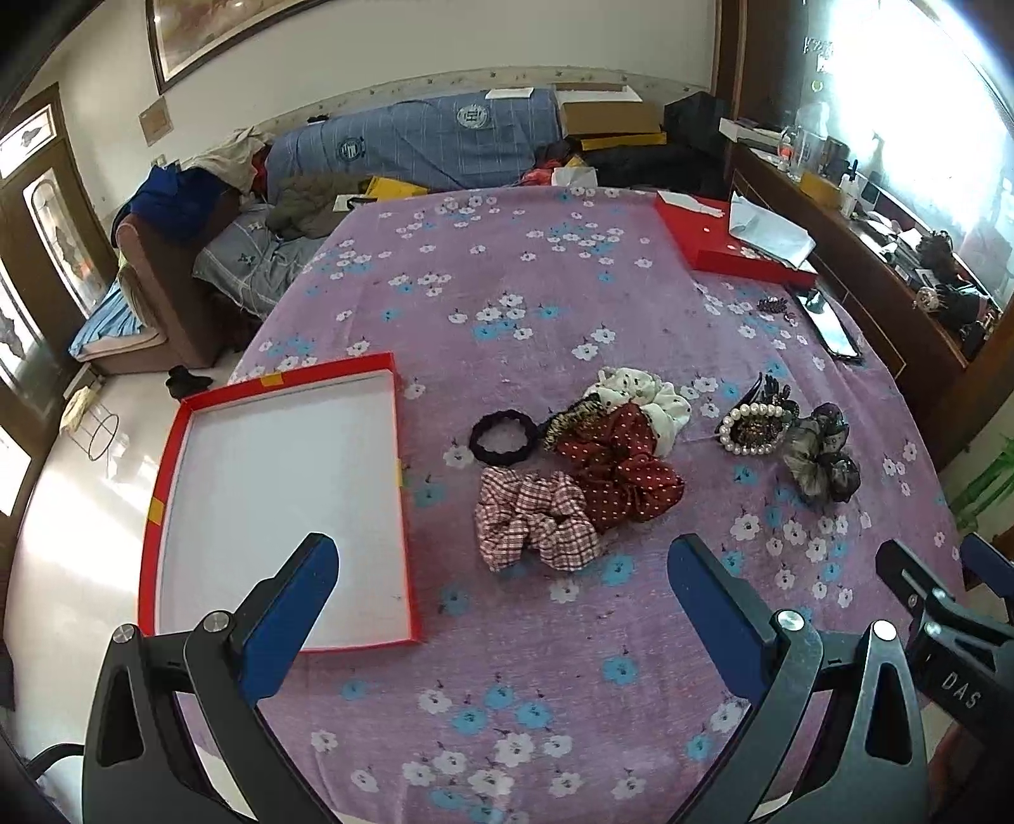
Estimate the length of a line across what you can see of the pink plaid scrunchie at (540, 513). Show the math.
Physical size ≈ 7.9 cm
Edge pixels: (475, 519), (587, 519)
Size in the image = 587 - 475 = 112 px
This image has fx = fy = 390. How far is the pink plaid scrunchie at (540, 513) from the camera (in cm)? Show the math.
Distance = focal length * physical size / size in the image = 390 * 7.9 / 112 = 27.5 cm
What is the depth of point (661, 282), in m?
0.466
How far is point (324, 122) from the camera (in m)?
1.321
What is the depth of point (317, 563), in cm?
9.4
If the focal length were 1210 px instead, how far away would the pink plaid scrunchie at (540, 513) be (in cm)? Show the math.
Distance = focal length * physical size / size in the image = 1210 * 7.9 / 112 = 85.3 cm
